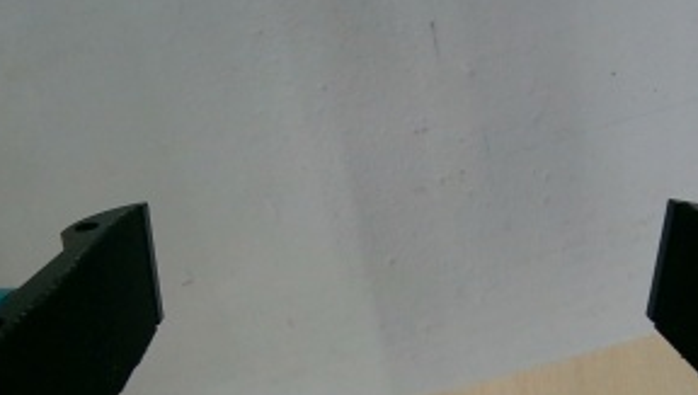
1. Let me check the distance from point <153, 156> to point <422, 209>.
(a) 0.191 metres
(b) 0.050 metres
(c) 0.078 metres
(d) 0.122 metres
d
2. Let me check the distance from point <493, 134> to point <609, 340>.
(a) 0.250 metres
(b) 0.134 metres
b
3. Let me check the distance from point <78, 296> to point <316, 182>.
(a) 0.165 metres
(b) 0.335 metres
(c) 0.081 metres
a
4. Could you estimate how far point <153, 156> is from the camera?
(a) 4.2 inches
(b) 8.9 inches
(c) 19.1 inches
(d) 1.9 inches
b
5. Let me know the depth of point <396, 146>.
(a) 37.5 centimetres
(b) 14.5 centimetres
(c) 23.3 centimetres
c
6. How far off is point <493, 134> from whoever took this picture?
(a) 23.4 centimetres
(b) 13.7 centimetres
a
